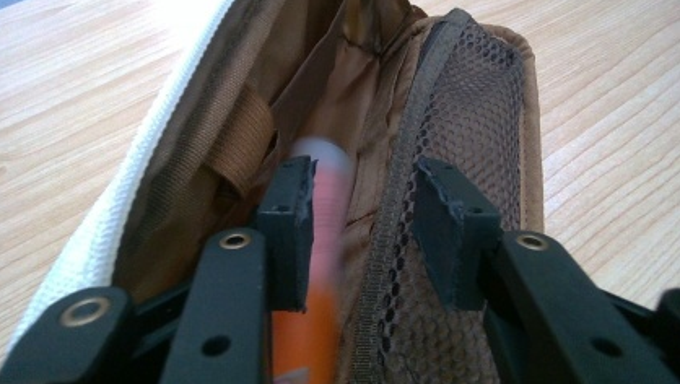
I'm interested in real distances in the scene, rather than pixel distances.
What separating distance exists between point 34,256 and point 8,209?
0.04 m

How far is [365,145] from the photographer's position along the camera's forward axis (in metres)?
0.18

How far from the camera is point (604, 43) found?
230 mm

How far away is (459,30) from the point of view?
0.551ft

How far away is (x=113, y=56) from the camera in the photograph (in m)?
0.27

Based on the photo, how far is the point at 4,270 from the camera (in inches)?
7.36

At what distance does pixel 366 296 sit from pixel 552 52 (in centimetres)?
21.8

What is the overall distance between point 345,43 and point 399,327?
17.4 centimetres

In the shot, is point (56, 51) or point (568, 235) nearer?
point (568, 235)

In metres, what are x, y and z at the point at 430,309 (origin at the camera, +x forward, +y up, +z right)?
(0.103, -0.035, 0.026)

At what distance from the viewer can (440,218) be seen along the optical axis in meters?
0.09

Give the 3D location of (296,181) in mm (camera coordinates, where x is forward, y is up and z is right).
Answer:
(92, 3, -11)

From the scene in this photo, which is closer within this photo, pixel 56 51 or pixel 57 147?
pixel 57 147

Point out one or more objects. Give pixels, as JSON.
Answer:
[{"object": "mesh pocket", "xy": [475, 119]}]

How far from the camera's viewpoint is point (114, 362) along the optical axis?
0.165 feet

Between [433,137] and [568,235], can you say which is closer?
[433,137]

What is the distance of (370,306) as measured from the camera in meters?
0.11
